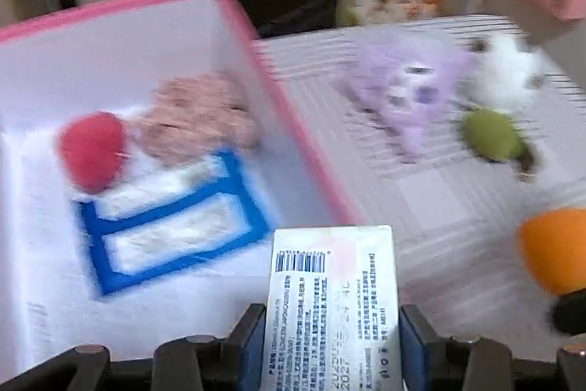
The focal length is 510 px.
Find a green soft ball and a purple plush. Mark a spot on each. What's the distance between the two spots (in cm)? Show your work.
Green soft ball: at (491, 134), depth: about 42.2 cm
Purple plush: at (404, 76), depth: about 42.3 cm
Difference in the image plane: about 9.0 cm
Depth difference = 42.3 - 42.2 = 0.1 cm
Straight-line distance = sqrt(difference in the image plane^2 + depth difference^2) = sqrt(9.0^2 + 0.1^2) = 9.0 cm
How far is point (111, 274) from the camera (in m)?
0.310
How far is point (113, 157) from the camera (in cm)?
35.6
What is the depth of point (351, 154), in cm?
42.4
